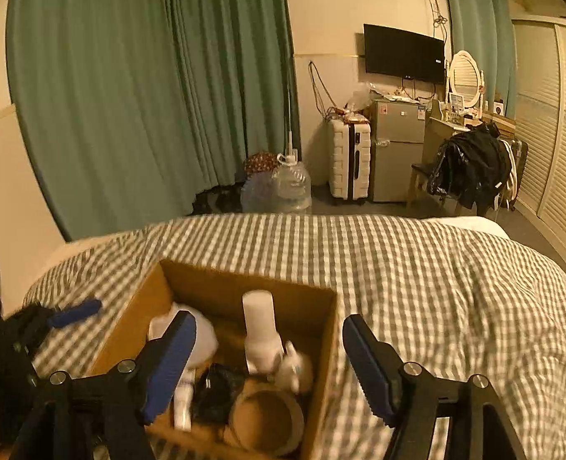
Input: Depth-wise, the upright white bottle seen at [259, 327] or the checked bedspread seen at [437, 286]: which comes first? Return JSON.
Output: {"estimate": "upright white bottle"}
Input: Depth-wise, the bed stand green curtains seen at [146, 95] or the tape roll seen at [266, 421]: which comes first? Return JSON.
Output: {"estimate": "tape roll"}
Input: Depth-wise, the white suitcase seen at [347, 159] or the small white tube seen at [182, 406]: which comes first? Return JSON.
Output: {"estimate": "small white tube"}
Input: Depth-wise, the spot at [111, 355] or the white sock seen at [204, 342]: which comes first? Return JSON.
Output: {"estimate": "spot at [111, 355]"}
Input: Depth-wise, the small fridge seen at [397, 149] or the spot at [255, 148]: which comes first? Return JSON.
Output: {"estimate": "small fridge seen at [397, 149]"}
Input: Depth-wise, the spot at [361, 307] or the open cardboard box seen at [117, 336]: which comes first? Return JSON.
Output: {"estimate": "open cardboard box seen at [117, 336]"}
Input: Which is nearer in depth, the spot at [288, 64] or the spot at [415, 172]? Return JSON.
Output: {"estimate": "spot at [415, 172]"}
Input: depth of the spot at [313, 84]
Report lengths in metres. Return JSON.
Output: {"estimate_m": 1.838}
